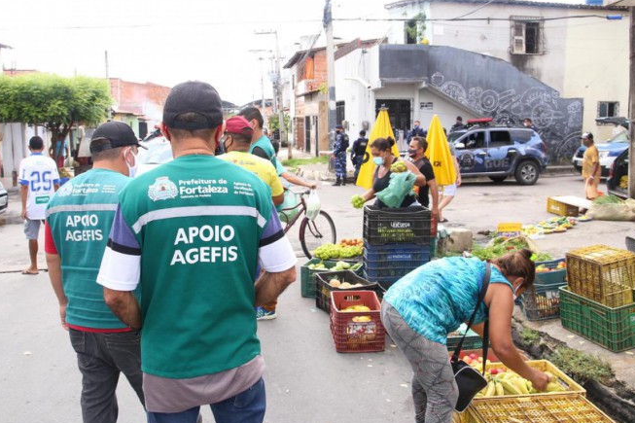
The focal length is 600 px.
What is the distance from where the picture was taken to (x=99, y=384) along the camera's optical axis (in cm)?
332

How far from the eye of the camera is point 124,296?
7.65ft

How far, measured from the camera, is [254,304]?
2525mm

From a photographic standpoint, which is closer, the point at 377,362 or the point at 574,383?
the point at 574,383

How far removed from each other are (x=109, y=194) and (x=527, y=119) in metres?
23.9

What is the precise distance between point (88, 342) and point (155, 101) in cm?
5593

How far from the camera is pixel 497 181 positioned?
21626mm

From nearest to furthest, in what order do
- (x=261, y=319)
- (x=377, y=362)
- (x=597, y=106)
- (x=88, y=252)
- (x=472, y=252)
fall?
(x=88, y=252)
(x=377, y=362)
(x=261, y=319)
(x=472, y=252)
(x=597, y=106)

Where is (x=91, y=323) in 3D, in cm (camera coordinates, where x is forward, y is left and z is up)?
(320, 122, -60)

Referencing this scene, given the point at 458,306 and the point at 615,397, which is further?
the point at 615,397

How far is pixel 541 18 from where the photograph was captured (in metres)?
28.7

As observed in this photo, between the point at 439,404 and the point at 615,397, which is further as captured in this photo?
the point at 615,397

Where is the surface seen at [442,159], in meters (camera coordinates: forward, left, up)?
(12.67, -2.65, 1.09)

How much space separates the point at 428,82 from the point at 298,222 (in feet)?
43.7

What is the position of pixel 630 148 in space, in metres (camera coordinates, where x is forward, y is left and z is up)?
(12.90, -6.72, 1.35)

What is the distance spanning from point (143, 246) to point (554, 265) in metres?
5.74

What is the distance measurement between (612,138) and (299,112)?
1147 inches

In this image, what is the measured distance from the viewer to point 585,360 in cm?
519

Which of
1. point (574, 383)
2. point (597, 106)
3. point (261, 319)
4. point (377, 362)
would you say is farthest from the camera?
point (597, 106)

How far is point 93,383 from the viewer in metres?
3.32

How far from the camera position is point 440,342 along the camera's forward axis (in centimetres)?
351

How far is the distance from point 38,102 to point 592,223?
1758 cm

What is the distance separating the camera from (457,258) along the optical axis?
3.80 metres
